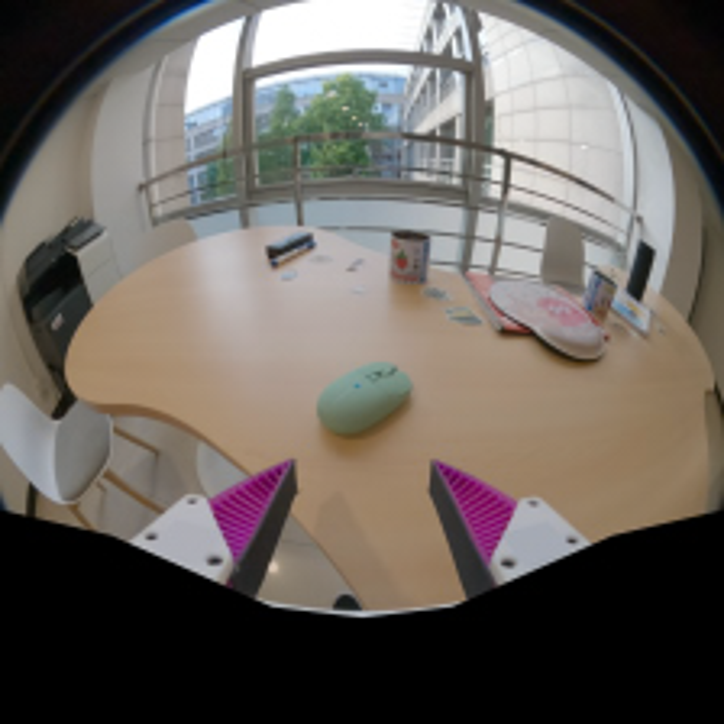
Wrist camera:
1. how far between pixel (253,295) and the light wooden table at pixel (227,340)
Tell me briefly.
My estimate is 13.2cm.
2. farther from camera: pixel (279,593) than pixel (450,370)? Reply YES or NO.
YES
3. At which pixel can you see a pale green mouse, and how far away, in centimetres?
(366,395), 25.5cm
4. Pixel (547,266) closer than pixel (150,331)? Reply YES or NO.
NO
